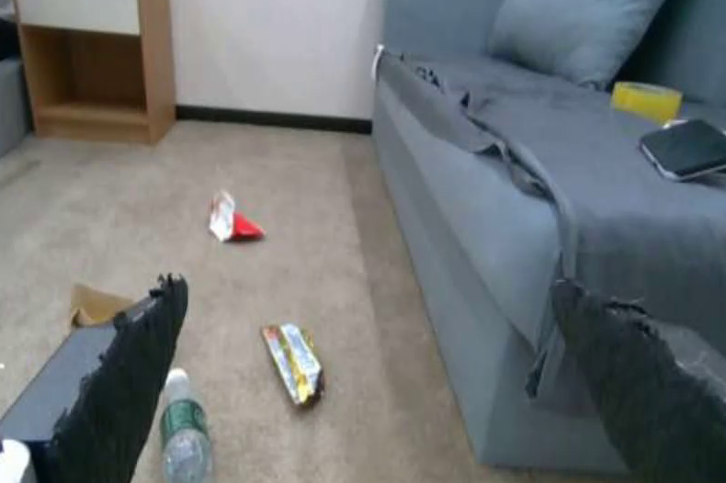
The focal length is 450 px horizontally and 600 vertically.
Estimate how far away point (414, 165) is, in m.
1.001
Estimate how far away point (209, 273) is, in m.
0.958
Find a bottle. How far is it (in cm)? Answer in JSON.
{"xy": [187, 444], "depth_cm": 54.4}
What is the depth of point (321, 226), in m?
1.189
